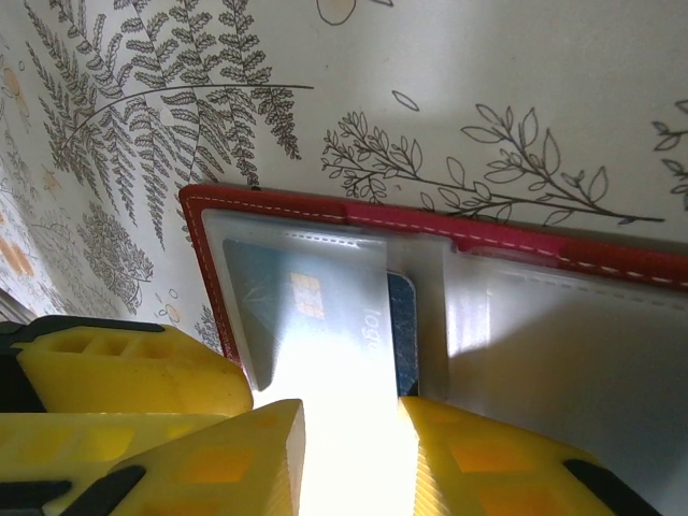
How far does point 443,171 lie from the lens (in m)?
0.074

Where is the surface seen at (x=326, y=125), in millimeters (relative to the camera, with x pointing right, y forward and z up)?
(-4, 85, 27)

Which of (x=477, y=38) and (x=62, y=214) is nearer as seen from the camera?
(x=477, y=38)

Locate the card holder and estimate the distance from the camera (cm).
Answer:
(321, 209), 9.2 cm

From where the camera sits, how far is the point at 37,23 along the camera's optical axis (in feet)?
0.469

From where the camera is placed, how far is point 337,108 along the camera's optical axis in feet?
0.269

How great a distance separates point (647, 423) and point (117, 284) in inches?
8.41

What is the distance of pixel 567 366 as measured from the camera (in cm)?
7.0

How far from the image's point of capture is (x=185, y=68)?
0.105 m

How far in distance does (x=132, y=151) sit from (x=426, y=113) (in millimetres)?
110

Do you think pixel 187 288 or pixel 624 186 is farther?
pixel 187 288

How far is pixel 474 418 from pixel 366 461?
0.166 feet

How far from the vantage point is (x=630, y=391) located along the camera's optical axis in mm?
65

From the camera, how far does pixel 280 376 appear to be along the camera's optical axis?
0.120 metres

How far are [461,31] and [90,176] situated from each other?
0.163 metres

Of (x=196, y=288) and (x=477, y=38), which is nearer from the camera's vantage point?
(x=477, y=38)

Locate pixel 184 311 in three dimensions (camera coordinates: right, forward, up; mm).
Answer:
(-66, 169, -22)

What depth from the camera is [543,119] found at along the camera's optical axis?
0.061 meters
